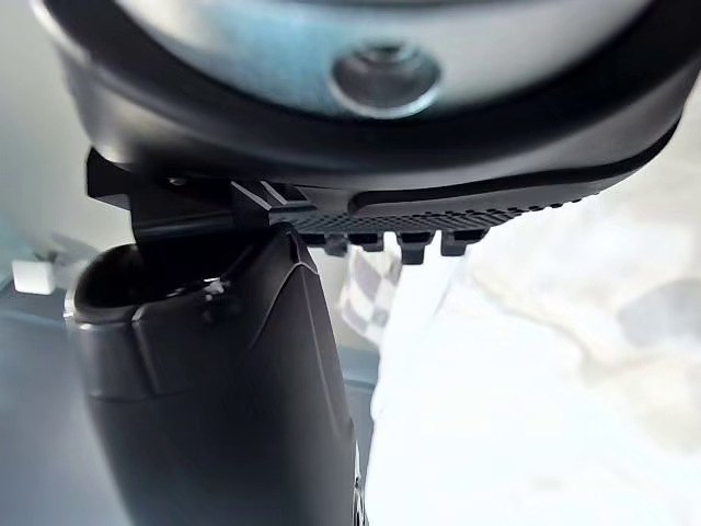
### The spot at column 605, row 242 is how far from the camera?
About 18.6 centimeters from the camera.

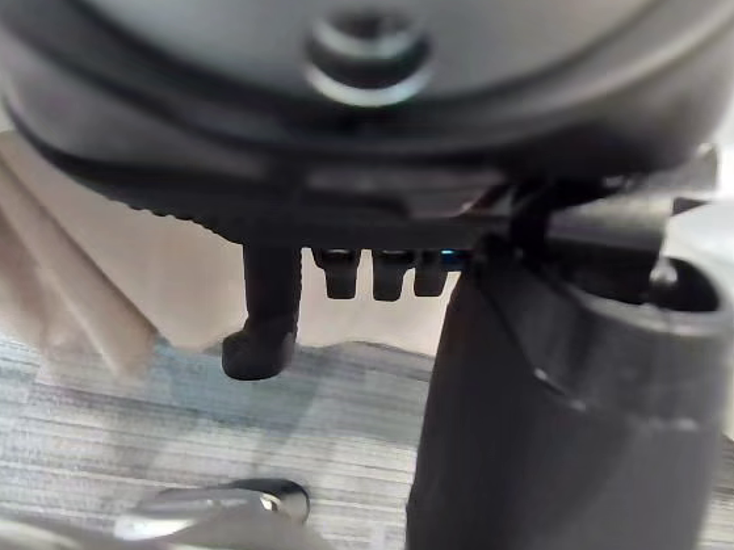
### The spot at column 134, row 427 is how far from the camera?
About 53.3 centimeters from the camera.

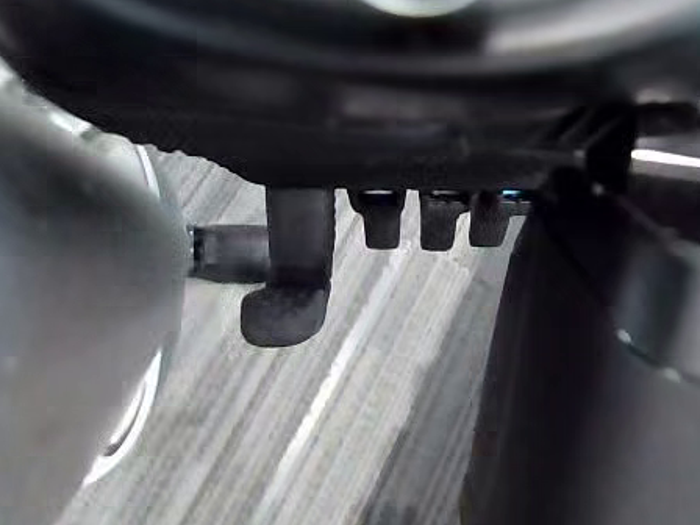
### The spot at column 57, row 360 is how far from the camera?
About 11.0 centimeters from the camera.

